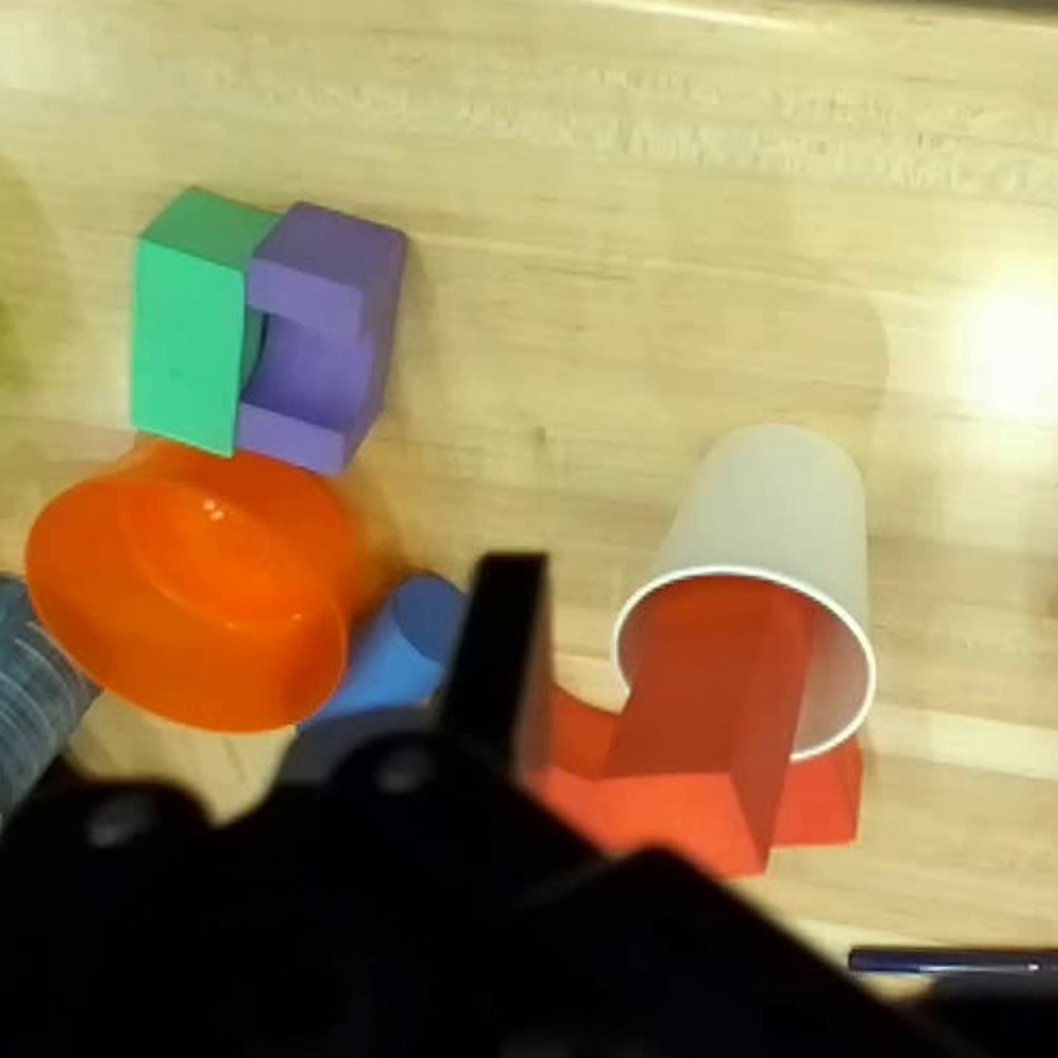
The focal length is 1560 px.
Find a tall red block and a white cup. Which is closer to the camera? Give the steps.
Tall red block: at (717, 721), depth: about 40.5 cm
White cup: at (782, 496), depth: about 48.0 cm
Compare the depths: 40.5 < 48.0
Closer: tall red block
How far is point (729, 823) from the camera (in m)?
0.395
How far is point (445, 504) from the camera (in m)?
0.564
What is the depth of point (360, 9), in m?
0.460
